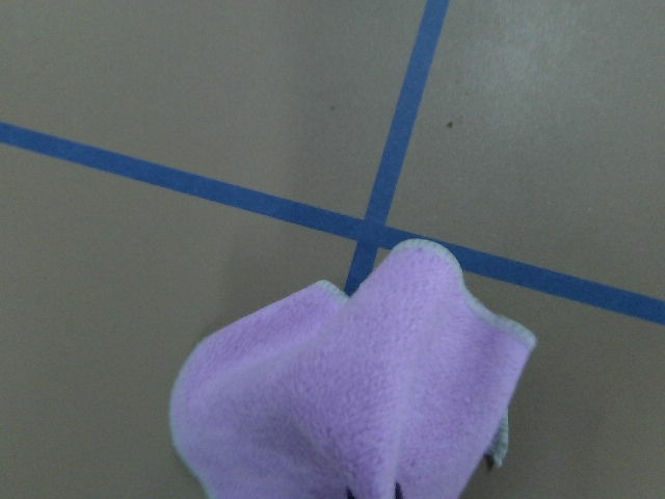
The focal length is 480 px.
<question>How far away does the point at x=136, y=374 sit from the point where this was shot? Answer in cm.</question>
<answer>20.2 cm</answer>
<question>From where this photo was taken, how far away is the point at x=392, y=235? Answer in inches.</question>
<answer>7.7 in</answer>
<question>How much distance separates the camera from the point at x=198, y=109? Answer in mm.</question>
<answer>205 mm</answer>
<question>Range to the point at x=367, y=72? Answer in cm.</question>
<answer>19.9 cm</answer>
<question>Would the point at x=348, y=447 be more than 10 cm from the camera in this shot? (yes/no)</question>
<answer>yes</answer>
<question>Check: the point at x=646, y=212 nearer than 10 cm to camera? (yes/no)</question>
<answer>no</answer>
